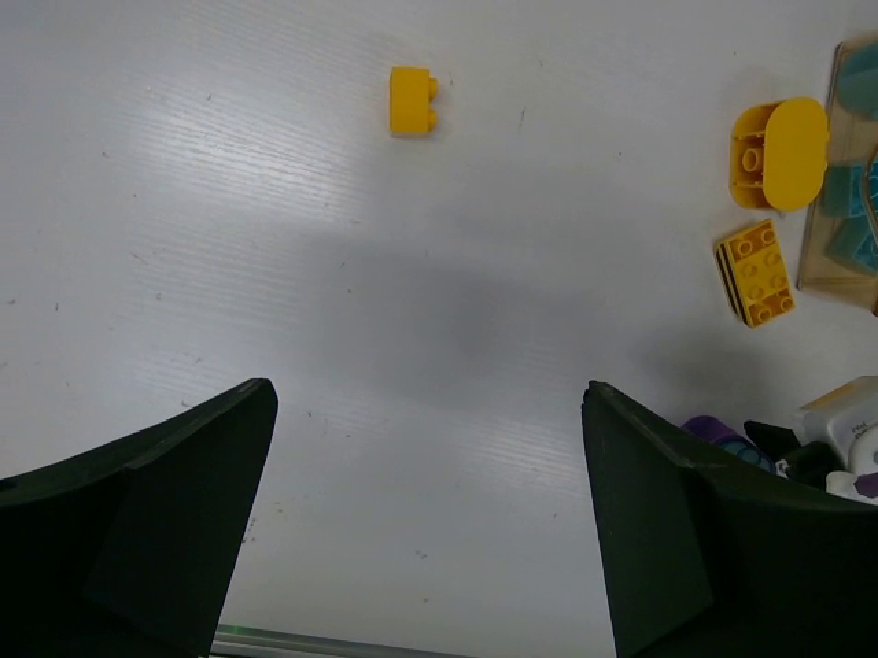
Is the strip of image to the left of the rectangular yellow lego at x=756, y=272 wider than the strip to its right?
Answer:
yes
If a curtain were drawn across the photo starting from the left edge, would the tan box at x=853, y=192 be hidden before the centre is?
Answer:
no
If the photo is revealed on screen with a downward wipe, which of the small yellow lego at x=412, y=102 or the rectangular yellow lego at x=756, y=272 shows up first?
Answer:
the small yellow lego
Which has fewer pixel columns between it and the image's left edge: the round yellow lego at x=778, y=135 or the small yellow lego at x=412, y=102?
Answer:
the small yellow lego
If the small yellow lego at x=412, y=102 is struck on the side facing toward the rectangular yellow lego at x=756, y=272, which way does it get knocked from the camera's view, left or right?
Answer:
left
